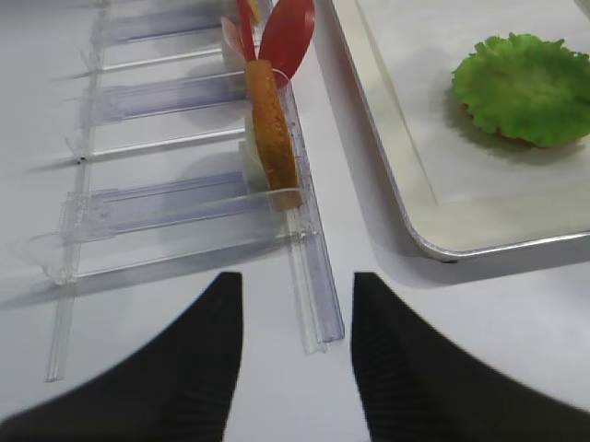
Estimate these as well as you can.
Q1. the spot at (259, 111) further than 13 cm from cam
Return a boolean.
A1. True

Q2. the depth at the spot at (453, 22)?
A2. Around 48.1 cm

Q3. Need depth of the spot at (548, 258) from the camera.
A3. Around 32.9 cm

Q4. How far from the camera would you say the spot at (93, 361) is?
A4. Around 31.3 cm

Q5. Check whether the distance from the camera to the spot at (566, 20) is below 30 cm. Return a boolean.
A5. False

